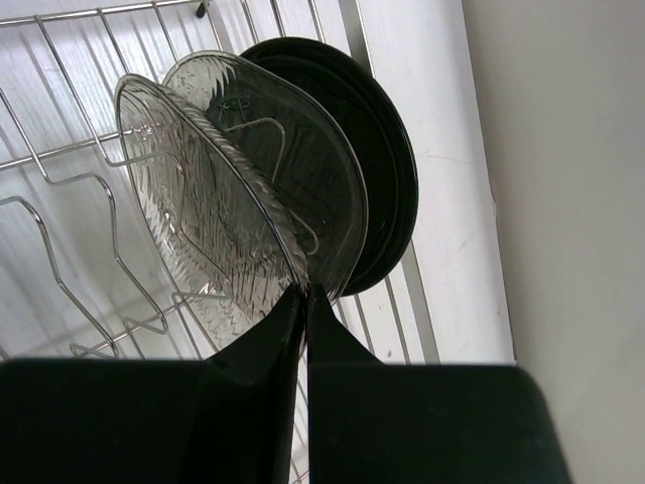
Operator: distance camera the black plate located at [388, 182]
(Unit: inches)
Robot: About 7.7 in from the camera.
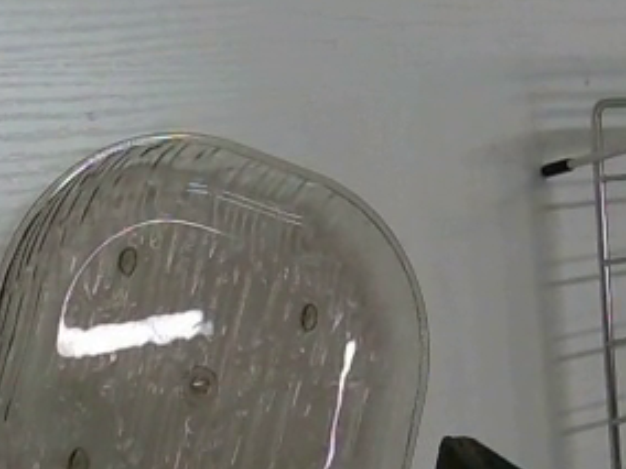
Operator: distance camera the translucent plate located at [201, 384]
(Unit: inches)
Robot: About 10.6 in from the camera.
